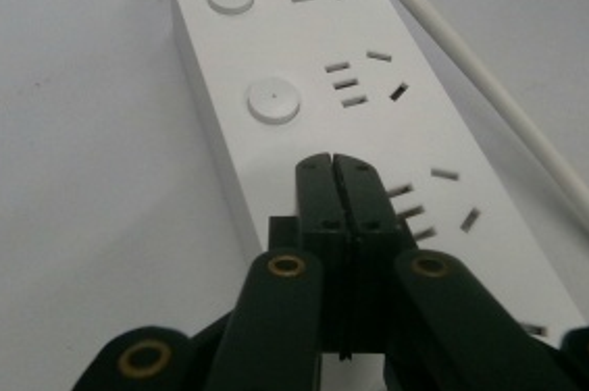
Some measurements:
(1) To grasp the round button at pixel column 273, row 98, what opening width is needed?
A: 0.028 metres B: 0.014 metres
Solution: B
